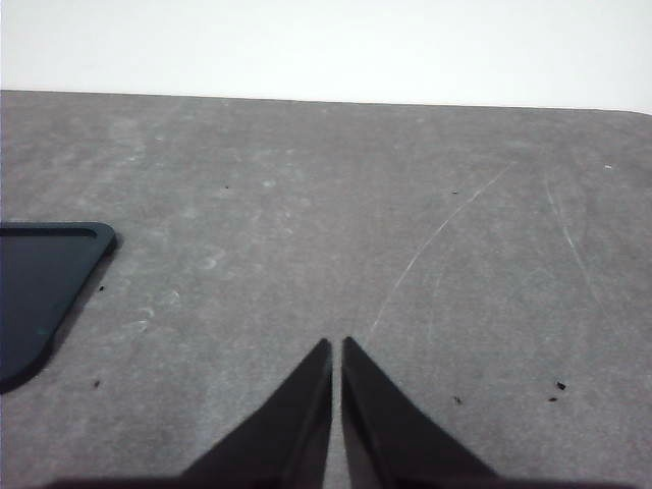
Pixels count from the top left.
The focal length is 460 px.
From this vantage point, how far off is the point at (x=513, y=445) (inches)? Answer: ~9.1 in.
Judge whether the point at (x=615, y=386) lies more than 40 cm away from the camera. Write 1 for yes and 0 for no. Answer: 0
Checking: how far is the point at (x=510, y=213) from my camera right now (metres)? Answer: ~0.427 m.
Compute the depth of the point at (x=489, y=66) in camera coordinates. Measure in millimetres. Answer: ~655 mm.
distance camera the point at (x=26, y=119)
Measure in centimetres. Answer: ~56.1 cm.
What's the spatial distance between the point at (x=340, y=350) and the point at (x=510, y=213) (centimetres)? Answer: ~23.7 cm.
